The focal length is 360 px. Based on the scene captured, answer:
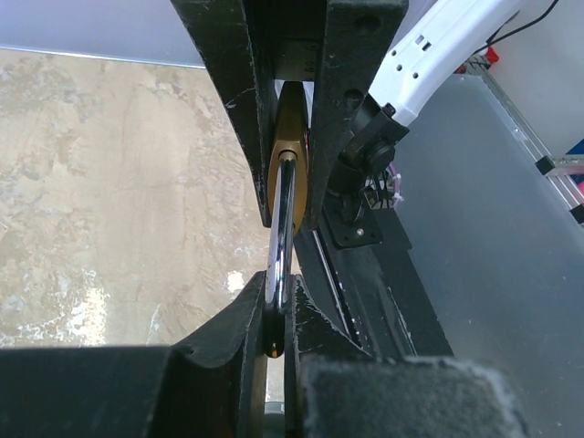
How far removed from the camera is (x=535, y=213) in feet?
2.001

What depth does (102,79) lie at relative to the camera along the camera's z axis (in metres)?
0.475

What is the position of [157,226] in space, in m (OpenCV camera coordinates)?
(-0.153, 0.005, 0.388)

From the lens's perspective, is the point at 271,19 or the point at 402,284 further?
the point at 402,284

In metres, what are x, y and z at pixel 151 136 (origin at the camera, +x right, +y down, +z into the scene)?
(-0.186, -0.109, 0.450)

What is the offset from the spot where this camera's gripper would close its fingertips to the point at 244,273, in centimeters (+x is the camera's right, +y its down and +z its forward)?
(-5.1, 3.2, 24.3)

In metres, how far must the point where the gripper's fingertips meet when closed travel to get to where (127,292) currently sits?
0.252

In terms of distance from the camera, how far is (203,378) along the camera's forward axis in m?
0.040

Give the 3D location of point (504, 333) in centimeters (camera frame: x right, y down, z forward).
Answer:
(26.3, 14.2, 44.9)

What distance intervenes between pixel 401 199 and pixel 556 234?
30.0 cm

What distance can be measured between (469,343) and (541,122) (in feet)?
7.413

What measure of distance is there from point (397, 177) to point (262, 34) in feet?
1.444

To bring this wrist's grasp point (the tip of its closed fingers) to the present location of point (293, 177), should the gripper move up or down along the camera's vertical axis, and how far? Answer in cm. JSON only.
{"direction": "up", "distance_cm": 4.2}

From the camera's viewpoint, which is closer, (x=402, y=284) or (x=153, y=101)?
(x=402, y=284)

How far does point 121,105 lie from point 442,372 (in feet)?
1.713

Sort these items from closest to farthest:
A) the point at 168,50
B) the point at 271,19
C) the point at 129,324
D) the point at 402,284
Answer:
the point at 271,19 < the point at 129,324 < the point at 402,284 < the point at 168,50

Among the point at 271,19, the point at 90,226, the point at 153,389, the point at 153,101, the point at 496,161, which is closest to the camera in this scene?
the point at 153,389

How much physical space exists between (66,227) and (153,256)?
0.090 meters

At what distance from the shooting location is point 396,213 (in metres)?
0.506

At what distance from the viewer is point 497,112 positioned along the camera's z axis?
0.766 m

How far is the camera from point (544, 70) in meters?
2.096

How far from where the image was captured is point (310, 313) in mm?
96

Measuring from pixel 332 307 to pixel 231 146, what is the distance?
0.253m

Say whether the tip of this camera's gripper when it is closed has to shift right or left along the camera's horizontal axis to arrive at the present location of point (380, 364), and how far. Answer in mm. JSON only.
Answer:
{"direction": "right", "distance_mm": 16}

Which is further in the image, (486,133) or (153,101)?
(486,133)

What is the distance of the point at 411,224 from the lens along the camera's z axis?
503mm

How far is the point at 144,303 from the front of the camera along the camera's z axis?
0.341m
